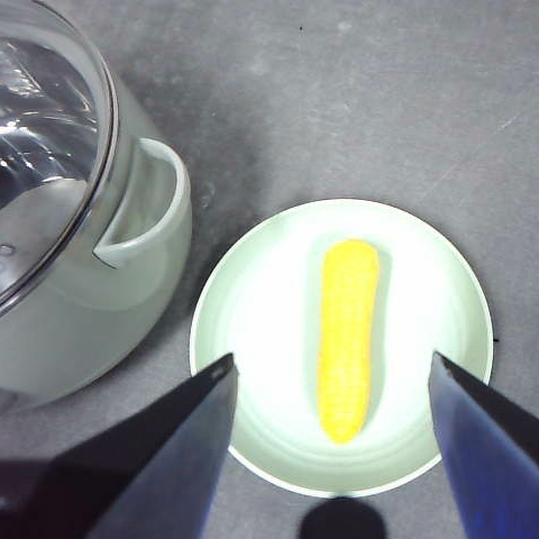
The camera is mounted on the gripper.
> Does a push to the right in the image carry the corn toward or away from the lid?
(1) away from (2) toward
(1) away from
> If the robot collected items in top-down order as shown in the photo, which of the lid or the corn would be collected later?
(1) the lid (2) the corn
(2) the corn
> If you slide a sheet of paper down over the printed photo from its top edge, which of the lid or the corn gets hidden first?
(1) the corn (2) the lid
(2) the lid
> For the lid to stay on its side of the gripper but get farther away, must it move left or right in the camera's view?
(1) right (2) left
(2) left
